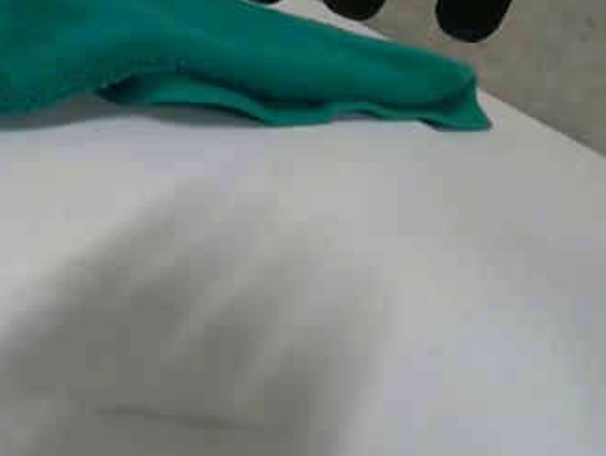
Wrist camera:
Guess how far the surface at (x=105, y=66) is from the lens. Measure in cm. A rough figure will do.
The surface at (x=105, y=66) sits about 29 centimetres away.

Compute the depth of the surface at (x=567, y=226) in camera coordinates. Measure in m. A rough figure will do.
Around 0.46 metres.

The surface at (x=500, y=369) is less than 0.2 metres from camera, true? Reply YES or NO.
NO.

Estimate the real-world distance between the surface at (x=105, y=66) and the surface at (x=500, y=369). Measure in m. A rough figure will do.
They're about 0.19 metres apart.

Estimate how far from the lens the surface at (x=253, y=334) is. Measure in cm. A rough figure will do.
Looks like 25 centimetres.

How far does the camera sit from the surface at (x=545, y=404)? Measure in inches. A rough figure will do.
About 11 inches from the camera.

